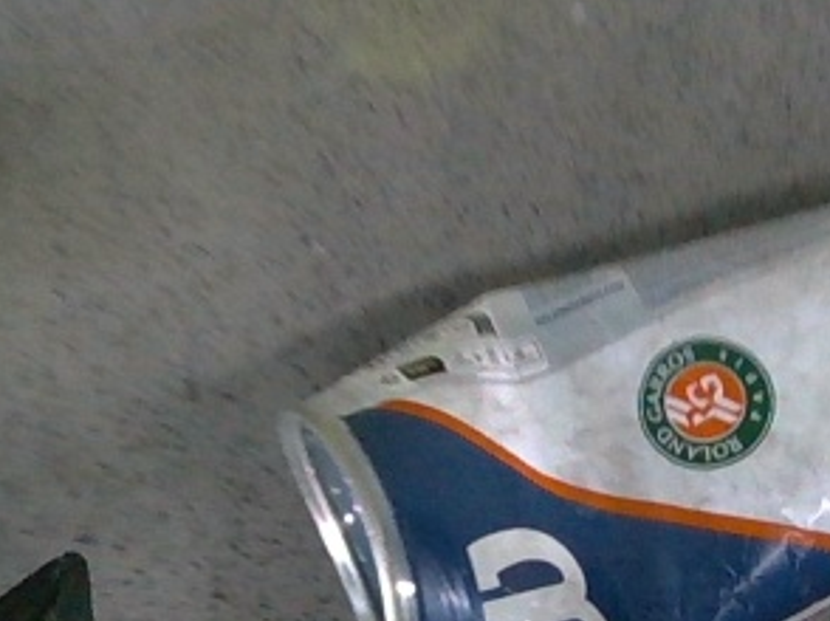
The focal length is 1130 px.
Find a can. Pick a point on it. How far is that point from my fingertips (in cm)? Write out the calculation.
Where the fingertips would meet: at (538, 606), depth ~ 10.2 cm
Can: at (619, 472), depth ~ 24.4 cm
Forward = object depth - fingertip depth = 24.4 - 10.2 = 14.2 cm
Right of the fingertips ~ 3.0 cm
Down from the fingertips ~ 0.1 cm
Straight-line distance = sqrt(forward**2 + right**2 + down**2) = sqrt(14.2**2 + 3.0**2 + 0.1**2) = 14.5 cm
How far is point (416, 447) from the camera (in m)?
0.244
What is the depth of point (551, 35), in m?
0.352
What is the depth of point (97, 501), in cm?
29.7
